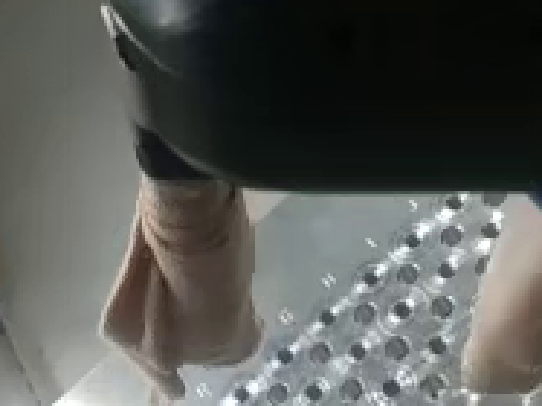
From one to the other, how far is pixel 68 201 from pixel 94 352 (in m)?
0.364

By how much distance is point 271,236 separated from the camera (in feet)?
1.114

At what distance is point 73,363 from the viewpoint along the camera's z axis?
139.2cm

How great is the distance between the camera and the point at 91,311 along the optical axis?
1.442 meters

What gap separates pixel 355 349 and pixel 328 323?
16 mm

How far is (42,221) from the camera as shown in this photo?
5.401 feet

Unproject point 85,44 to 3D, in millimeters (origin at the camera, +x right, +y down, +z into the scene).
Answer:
(-399, -338, 1968)

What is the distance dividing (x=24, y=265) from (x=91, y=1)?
0.740 metres

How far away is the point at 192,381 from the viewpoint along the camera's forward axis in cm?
31.4

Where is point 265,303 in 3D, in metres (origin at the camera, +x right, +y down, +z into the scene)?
(-0.002, 0.037, 0.320)

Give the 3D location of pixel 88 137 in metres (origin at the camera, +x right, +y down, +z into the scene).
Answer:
(-0.351, -0.124, 1.742)

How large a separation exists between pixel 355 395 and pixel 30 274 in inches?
54.12

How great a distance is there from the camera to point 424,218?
307 mm

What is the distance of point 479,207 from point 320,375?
0.259 ft

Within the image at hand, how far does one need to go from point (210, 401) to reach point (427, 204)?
0.103m

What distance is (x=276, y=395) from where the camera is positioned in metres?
0.292

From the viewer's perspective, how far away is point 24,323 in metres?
1.504

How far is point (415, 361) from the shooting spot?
27.3cm
